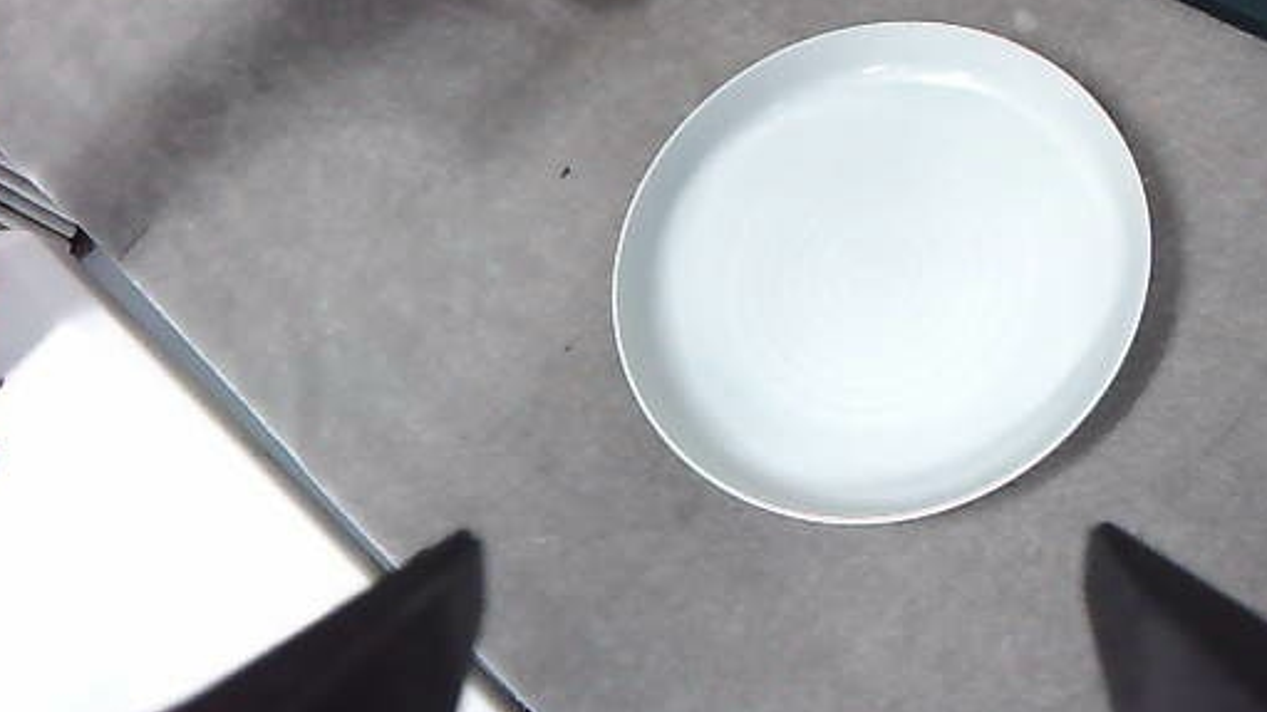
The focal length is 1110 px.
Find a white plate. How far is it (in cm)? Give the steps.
Pixel: (881, 261)
Edges: (635, 395), (1126, 150)
Size in pixels = sqrt((1126 - 635)^2 + (395 - 150)^2) = 549 px
True size ≈ 18.5 cm
Distance from the camera = focal length * true size / size in pixels = 1110 * 18.5 / 549 = 37.4 cm
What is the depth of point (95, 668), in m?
0.425
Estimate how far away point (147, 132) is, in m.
0.532
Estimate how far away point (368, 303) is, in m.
0.456
